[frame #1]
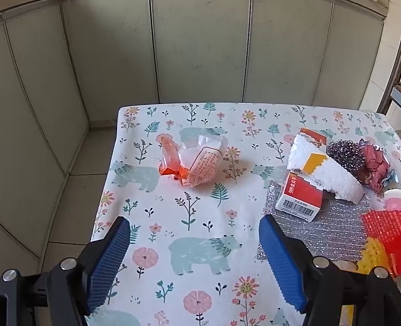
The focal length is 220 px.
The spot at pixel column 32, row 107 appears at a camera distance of 55.3 cm.
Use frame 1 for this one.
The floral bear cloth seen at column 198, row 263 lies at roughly 18.1 cm from the camera.
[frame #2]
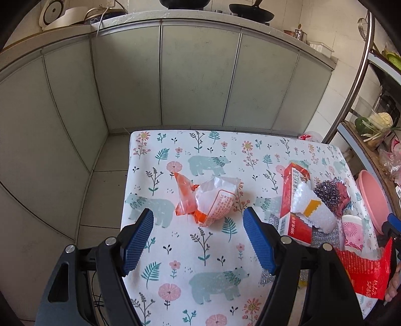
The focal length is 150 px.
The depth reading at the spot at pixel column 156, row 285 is 12.2 cm.
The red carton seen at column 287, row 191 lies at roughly 19.2 cm from the camera.
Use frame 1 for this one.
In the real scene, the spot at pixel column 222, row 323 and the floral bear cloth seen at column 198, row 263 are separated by 5.8 cm, point to point.
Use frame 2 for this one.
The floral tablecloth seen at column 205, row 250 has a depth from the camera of 15.4 cm.
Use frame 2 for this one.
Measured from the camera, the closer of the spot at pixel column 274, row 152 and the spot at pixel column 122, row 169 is the spot at pixel column 274, row 152.
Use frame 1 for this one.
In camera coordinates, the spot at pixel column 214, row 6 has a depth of 70.7 cm.
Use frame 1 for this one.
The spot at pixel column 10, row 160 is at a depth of 44.9 cm.
